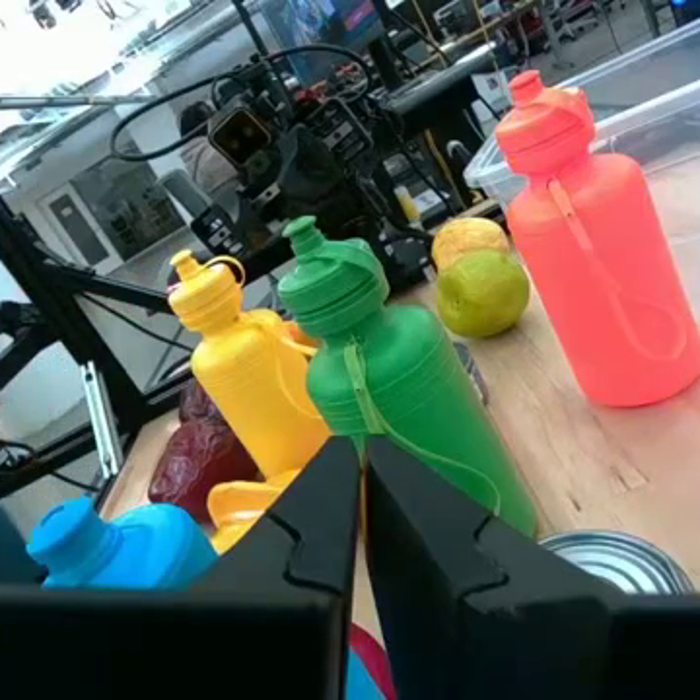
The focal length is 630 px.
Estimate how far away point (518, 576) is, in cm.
6.0
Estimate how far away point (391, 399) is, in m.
0.278
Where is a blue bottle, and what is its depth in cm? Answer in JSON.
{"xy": [144, 551], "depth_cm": 13.8}
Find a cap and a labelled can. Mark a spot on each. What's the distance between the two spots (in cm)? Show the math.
Cap: pixel (333, 290), depth ≈ 27.2 cm
Labelled can: pixel (619, 557), depth ≈ 25.3 cm
Difference in the image plane ≈ 15.9 cm
Depth difference = 27.2 - 25.3 = 1.9 cm
Straight-line distance = √(difference in the image plane² + depth difference²) = √(15.9² + 1.9²) = 16.0 cm
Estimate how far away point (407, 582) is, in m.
0.076
